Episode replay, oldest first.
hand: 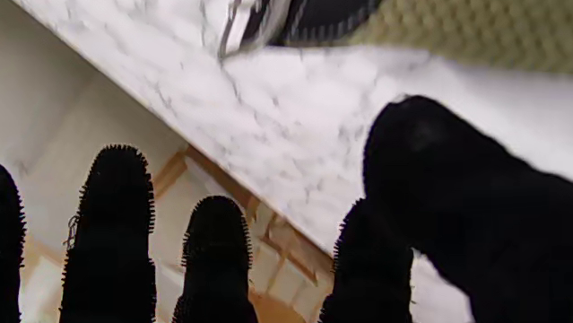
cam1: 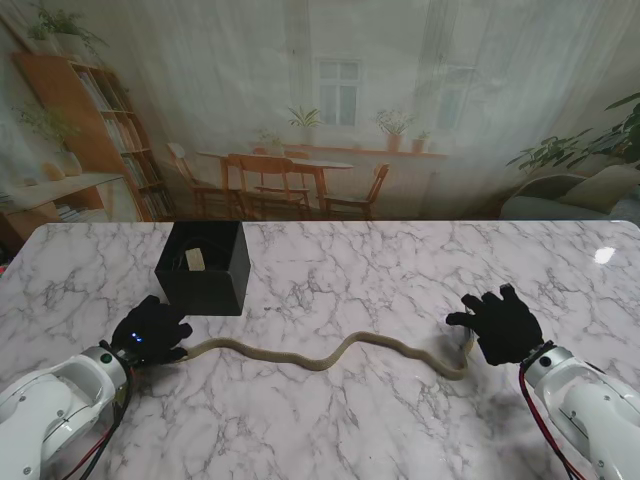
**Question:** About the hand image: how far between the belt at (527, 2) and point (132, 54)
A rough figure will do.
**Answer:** The segment joining the belt at (527, 2) and point (132, 54) has a length of 29cm.

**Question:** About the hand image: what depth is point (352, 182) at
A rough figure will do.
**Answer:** Point (352, 182) appears at a camera distance of 36cm.

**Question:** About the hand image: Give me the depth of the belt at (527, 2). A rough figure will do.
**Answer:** The belt at (527, 2) has a depth from the camera of 13cm.

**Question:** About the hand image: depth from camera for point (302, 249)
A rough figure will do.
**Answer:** Seen from the camera, point (302, 249) lies at a depth of 75cm.

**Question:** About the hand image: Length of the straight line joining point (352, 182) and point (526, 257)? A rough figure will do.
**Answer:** As the crow flies, point (352, 182) to point (526, 257) is 29cm.

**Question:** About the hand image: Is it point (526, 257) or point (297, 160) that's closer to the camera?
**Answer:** Between point (526, 257) and point (297, 160), the lens is nearest to point (526, 257).

